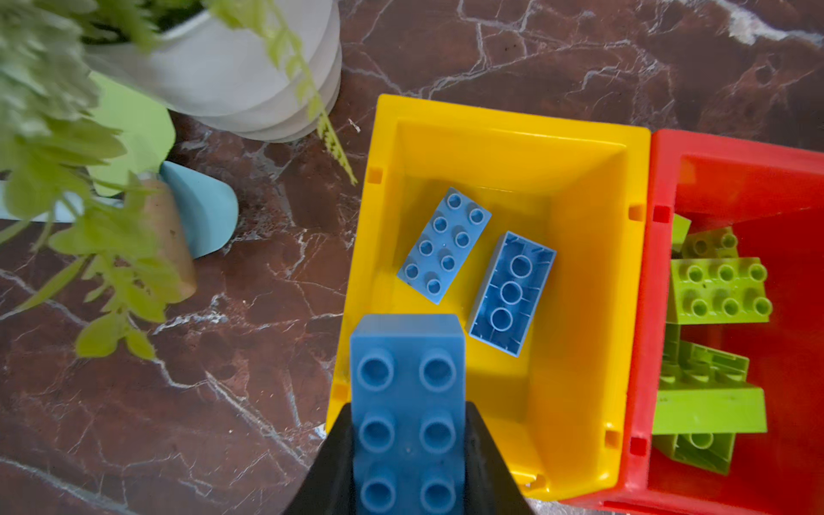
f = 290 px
The white flower pot at (210, 72), as compared with the blue lego at (407, 351), is found further to the left in the image.
If the robot picked up the blue brick at (436, 258), it would carry it to the white flower pot at (210, 72) by moving it to the left in the frame.
The blue lego at (407, 351) is the target; the vertical direction the blue brick at (436, 258) needs to travel in the image is down.
Pushing the blue brick at (436, 258) to the white flower pot at (210, 72) moves it, in depth from the camera, closer
